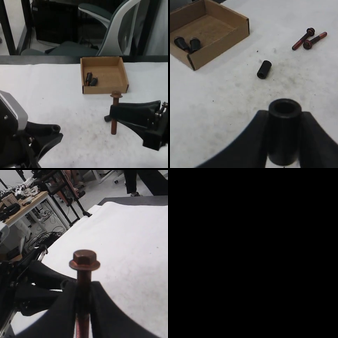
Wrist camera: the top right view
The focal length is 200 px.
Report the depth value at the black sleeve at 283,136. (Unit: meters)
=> 0.104 meters
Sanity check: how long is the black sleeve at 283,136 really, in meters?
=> 0.036 meters
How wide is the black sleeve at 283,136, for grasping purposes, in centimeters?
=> 1.6 centimeters
